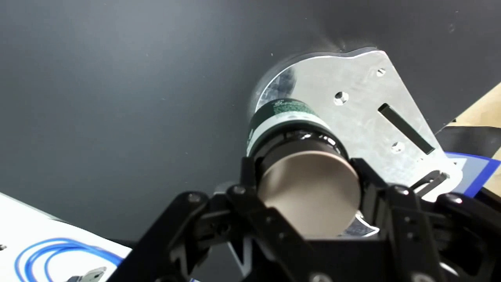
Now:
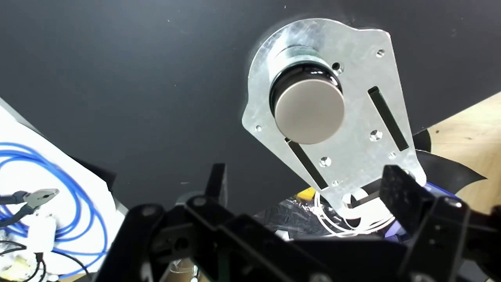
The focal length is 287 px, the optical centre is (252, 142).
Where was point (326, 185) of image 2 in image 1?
hidden
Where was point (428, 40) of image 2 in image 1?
[427, 43]
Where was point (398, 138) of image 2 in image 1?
[421, 143]
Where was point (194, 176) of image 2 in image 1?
hidden
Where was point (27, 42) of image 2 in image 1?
[39, 153]
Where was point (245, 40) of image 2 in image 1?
[241, 94]
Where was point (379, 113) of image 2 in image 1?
[395, 126]
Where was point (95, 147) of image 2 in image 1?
[128, 225]
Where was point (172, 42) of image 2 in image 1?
[171, 116]
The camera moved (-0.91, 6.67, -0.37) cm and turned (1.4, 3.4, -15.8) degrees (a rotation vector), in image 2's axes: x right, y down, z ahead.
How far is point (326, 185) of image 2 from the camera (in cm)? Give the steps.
Same point in image 1: hidden, so can't triangulate
Depth ≈ 39.7 cm
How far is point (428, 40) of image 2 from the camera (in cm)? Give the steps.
Same point in image 1: (427, 43)
Lens distortion: small
Without the rotation = (427, 43) rotated by (-1.4, -3.4, 15.8) degrees = (422, 101)
Shift in y = 101 − 40 = 61 px
Pixels from centre = 101 − 142 = -41 px
Depth = (focal length × move down − pixels from centre × move ahead) / shift = (287 × 6.67 − (-41) × (-0.37)) / 61 = (1914.29 − 15.17) / 61 = 1899.12 / 61 = 31.1 cm
